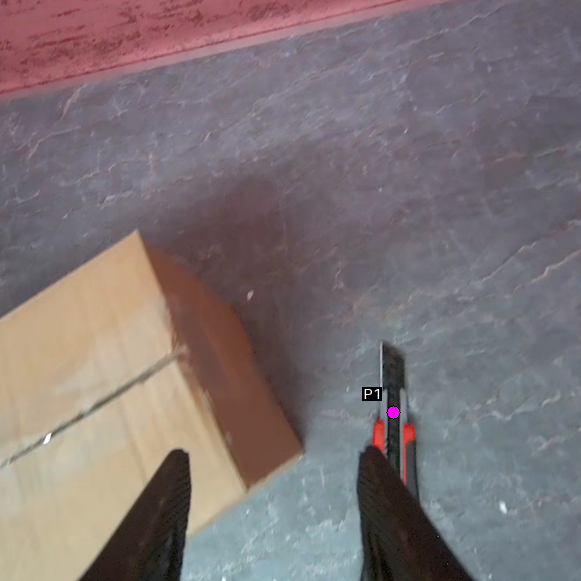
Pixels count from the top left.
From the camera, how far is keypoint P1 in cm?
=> 28.8 centimeters
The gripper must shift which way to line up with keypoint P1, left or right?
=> right
